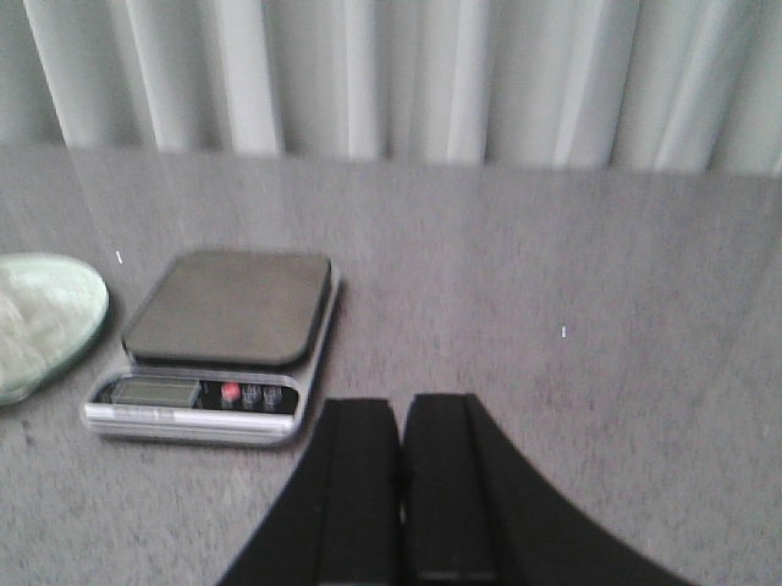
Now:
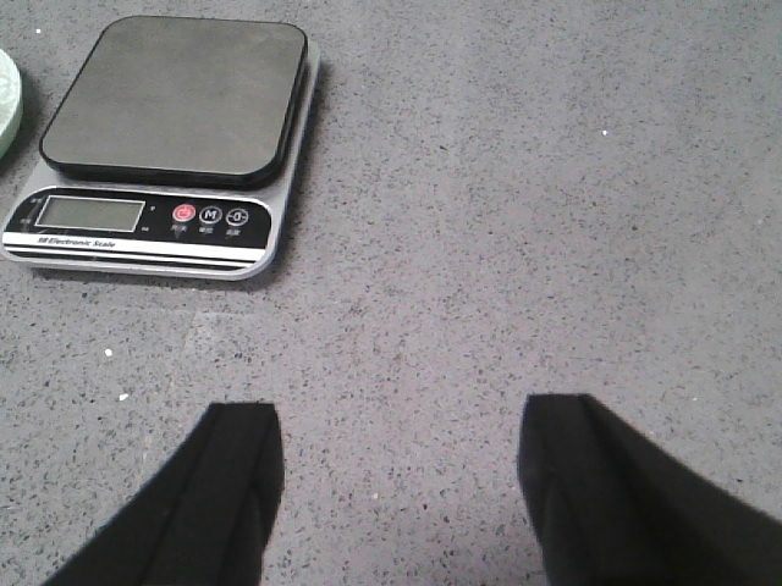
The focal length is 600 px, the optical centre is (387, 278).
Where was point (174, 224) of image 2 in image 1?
[221, 398]
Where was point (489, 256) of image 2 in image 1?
hidden
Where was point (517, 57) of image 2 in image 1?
[492, 277]
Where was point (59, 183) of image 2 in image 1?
[132, 367]
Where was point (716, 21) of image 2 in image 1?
[647, 251]
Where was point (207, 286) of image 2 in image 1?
[243, 450]
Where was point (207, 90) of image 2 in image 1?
[253, 299]
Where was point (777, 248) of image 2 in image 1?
[710, 421]
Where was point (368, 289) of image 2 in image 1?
hidden
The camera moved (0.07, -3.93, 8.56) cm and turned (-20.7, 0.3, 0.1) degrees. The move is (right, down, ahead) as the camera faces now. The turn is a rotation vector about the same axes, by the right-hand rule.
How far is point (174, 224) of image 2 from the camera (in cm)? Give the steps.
Same point in image 1: (221, 398)
Lens distortion: small
Corrected for the turn = (221, 398) rotated by (20.7, -0.3, -0.1) degrees = (219, 179)
Shift in x = 219 - 174 = 45 px
Pixels from centre = 219 - 387 = -168 px
Depth = (focal length * move right - pixels from centre * move ahead) / shift = (600 * 0.07 - (-168) * 8.56) / 45 = (42 - (-1438.08)) / 45 = 1480.08 / 45 = 32.9 cm
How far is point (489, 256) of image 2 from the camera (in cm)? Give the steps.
Same point in image 1: hidden, so can't triangulate
Depth: about 33.9 cm
